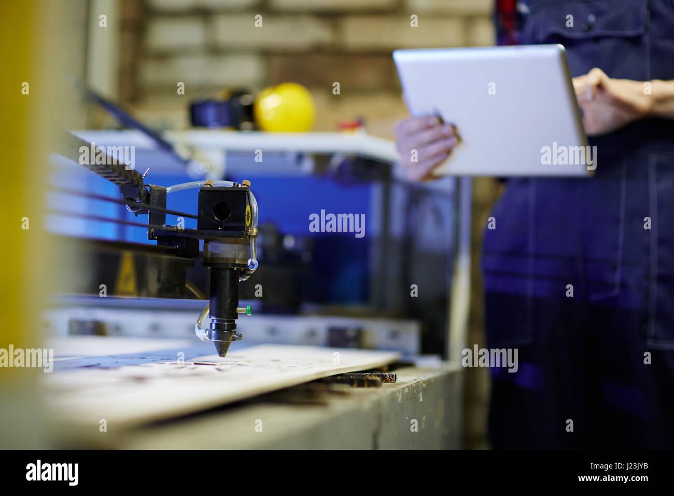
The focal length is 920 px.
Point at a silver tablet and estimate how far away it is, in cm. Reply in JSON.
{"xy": [500, 107], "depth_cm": 121.7}
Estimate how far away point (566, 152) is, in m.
1.267
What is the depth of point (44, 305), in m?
0.660
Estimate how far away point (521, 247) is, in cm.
145.4
